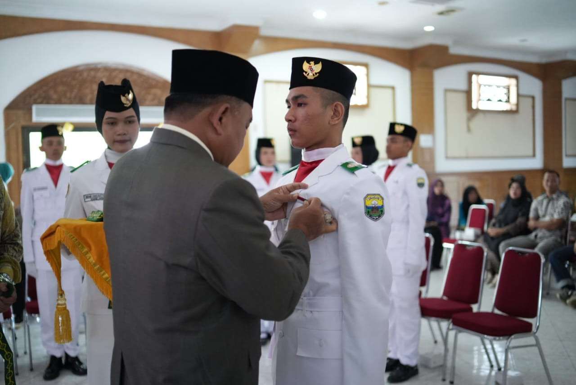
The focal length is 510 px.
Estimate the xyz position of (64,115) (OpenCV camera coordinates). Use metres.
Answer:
(-3.25, -1.11, 7.38)

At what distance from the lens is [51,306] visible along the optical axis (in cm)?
414

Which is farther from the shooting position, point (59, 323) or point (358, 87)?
point (358, 87)

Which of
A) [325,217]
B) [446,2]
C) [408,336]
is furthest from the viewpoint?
[446,2]

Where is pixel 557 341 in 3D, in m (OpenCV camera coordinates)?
(2.35, 1.30, 4.44)

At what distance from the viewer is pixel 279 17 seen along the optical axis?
27.0 ft

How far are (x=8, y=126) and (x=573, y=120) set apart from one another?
1238 cm

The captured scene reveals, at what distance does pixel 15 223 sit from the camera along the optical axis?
2.21 meters

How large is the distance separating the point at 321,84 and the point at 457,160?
9.86 meters

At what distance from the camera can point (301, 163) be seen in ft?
6.58

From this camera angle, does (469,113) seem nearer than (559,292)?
No

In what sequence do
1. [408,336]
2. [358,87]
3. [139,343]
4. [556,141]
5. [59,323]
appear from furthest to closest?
[556,141]
[358,87]
[408,336]
[59,323]
[139,343]

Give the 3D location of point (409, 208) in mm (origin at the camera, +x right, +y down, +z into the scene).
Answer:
(902, 120, 3777)

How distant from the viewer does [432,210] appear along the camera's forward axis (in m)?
8.12

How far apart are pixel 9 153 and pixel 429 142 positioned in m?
7.64

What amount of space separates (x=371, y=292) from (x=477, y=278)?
2.47 meters

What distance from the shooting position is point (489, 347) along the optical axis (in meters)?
4.32

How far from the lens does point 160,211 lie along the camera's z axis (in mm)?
1183

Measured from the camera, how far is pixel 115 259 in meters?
1.32

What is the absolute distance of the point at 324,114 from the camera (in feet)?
6.21

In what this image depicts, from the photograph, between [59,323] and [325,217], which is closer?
[325,217]

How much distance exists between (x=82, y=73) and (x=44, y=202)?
3.66 metres

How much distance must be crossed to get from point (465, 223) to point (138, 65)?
19.3ft
